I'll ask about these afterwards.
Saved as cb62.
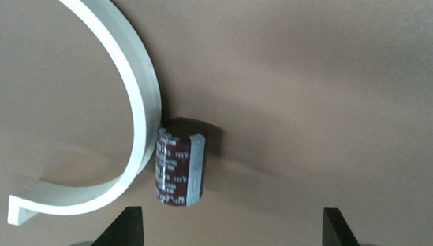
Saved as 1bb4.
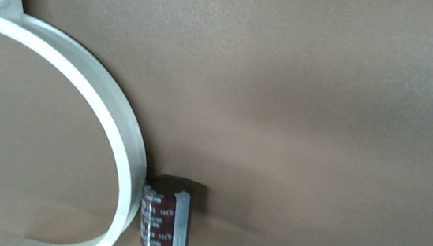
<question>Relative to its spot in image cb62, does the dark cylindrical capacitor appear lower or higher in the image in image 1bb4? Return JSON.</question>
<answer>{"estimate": "lower"}</answer>
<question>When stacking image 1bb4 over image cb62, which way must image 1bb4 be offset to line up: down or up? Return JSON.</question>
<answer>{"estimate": "up"}</answer>
